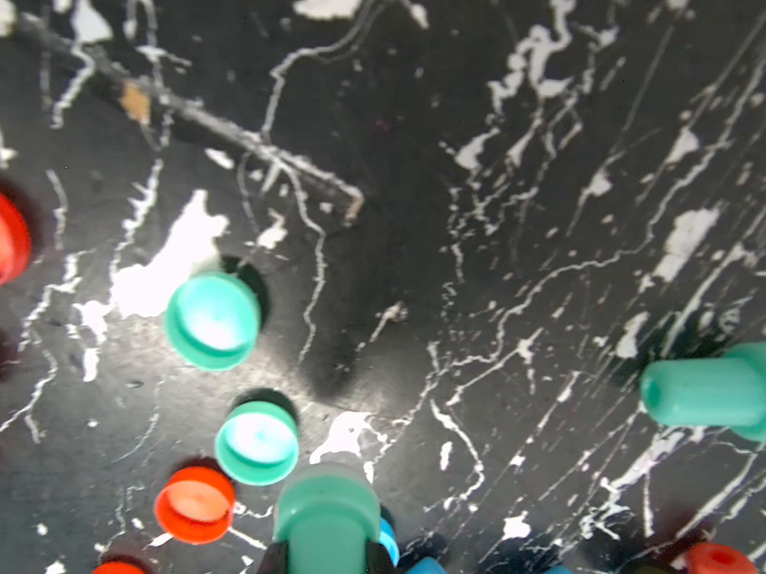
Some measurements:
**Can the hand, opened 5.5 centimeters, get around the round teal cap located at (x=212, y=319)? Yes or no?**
Yes.

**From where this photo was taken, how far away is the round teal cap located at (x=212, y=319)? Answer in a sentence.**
It's roughly 11.8 centimeters from the lens.

